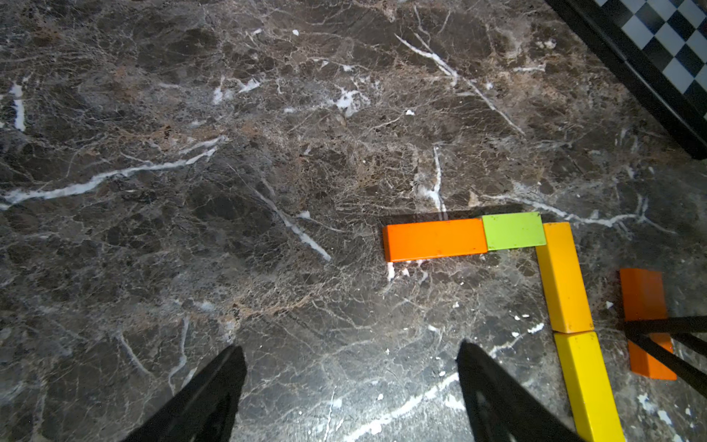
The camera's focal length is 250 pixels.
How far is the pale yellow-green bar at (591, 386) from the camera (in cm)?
20.2
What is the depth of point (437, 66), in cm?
26.4
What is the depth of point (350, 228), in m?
0.217
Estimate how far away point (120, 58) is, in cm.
21.5
